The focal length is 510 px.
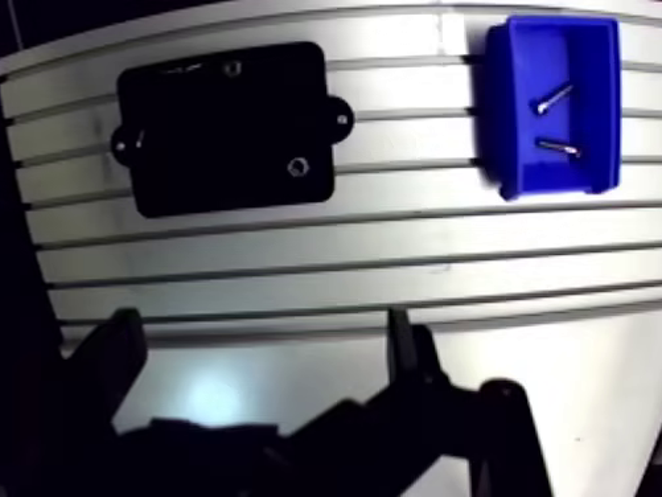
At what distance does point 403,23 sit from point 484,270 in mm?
262

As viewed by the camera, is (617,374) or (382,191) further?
(617,374)

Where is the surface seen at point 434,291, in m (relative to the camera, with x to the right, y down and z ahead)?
(0.108, 0.045, 0.523)

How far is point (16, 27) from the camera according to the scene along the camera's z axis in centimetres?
128.6

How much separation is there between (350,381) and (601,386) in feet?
1.05

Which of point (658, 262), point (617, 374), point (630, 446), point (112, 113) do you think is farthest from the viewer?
point (630, 446)

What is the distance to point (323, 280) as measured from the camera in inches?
20.68

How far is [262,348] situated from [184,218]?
0.539 feet

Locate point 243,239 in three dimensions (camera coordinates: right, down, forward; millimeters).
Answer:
(-89, -9, 512)

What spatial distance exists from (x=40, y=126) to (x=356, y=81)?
33.9cm

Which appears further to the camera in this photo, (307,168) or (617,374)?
(617,374)

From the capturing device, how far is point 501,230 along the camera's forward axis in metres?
0.50

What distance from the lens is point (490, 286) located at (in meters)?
0.52

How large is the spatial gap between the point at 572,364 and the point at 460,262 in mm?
199

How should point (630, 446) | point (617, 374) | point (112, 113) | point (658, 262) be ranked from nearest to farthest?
point (112, 113), point (658, 262), point (617, 374), point (630, 446)

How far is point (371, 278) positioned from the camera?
1.713 ft

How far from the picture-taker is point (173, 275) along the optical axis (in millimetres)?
536

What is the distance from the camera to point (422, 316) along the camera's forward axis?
538mm

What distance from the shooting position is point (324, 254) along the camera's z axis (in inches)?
20.26

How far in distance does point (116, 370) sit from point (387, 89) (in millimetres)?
376

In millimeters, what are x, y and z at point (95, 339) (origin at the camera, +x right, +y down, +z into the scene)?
(-74, 28, 145)

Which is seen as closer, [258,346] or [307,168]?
[307,168]

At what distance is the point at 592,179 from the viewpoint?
43.6cm
